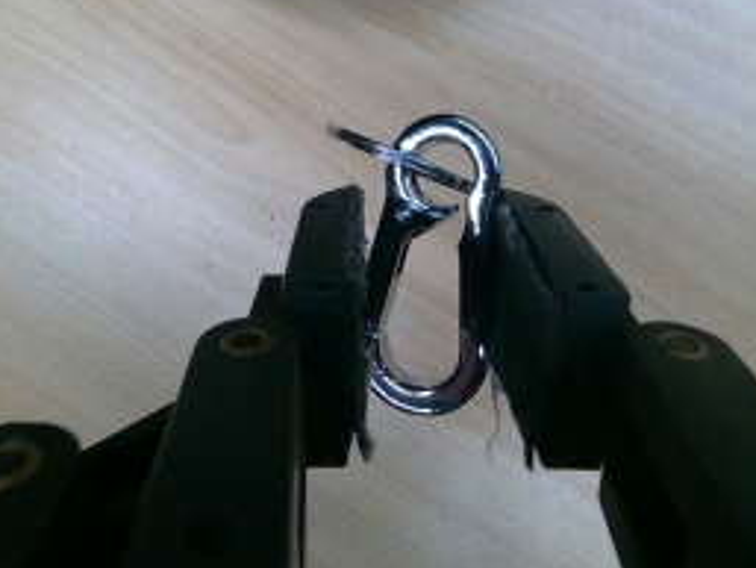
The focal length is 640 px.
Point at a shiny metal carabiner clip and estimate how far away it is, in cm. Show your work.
Pixel: (413, 213)
Opposite edges: (421, 413), (440, 117)
Size in pixels = √((440 − 421)² + (413 − 117)²) = 297 px
Physical size ≈ 5.1 cm
Depth = focal length × physical size ÷ size in pixels = 640 × 5.1 ÷ 297 = 11.0 cm
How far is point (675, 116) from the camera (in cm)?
17.8
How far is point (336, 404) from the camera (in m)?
0.079
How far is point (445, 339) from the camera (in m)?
0.189
